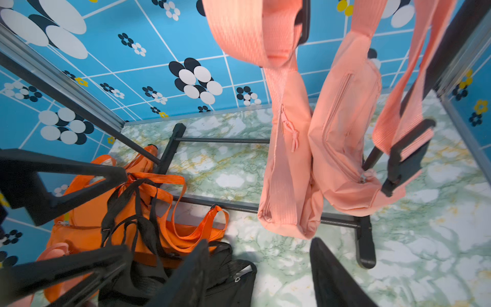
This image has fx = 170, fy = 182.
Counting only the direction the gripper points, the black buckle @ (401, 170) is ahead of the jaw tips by 6.6 cm.
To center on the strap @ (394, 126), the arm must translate right.
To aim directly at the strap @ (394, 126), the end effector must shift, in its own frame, up.
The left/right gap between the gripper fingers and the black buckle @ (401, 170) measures 12.7 cm to the right.
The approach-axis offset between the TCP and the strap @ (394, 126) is 7.8 cm.
